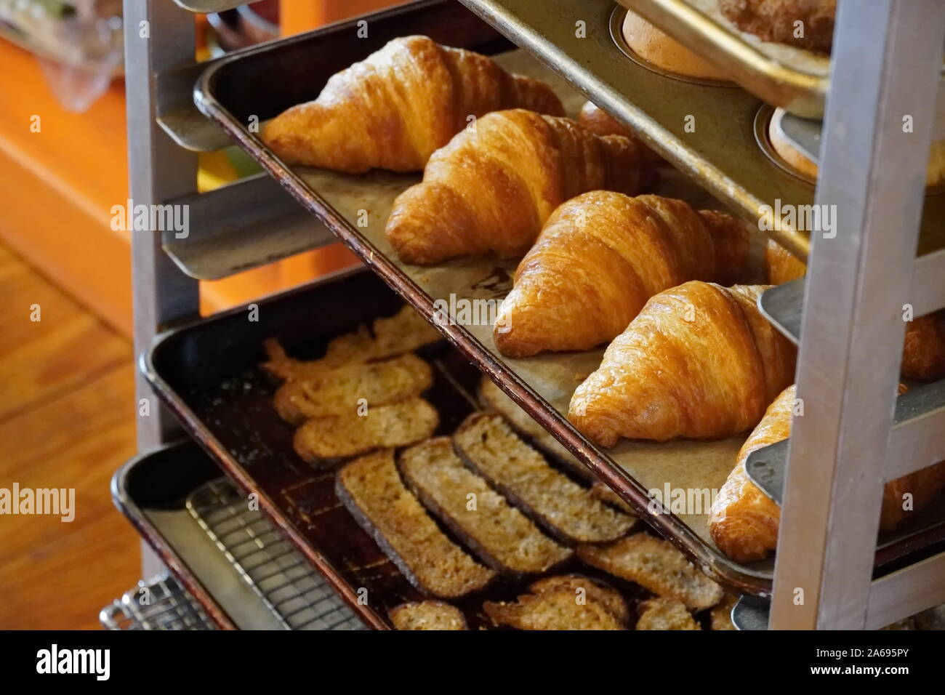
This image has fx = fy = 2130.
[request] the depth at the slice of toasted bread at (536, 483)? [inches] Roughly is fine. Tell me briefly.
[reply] The slice of toasted bread at (536, 483) has a depth from the camera of 46in.
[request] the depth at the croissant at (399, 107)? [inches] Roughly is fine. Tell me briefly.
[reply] The croissant at (399, 107) has a depth from the camera of 43in.
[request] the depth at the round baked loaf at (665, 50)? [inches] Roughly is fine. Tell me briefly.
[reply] The round baked loaf at (665, 50) has a depth from the camera of 36in.
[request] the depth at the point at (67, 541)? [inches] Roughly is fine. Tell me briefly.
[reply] The point at (67, 541) has a depth from the camera of 59in.
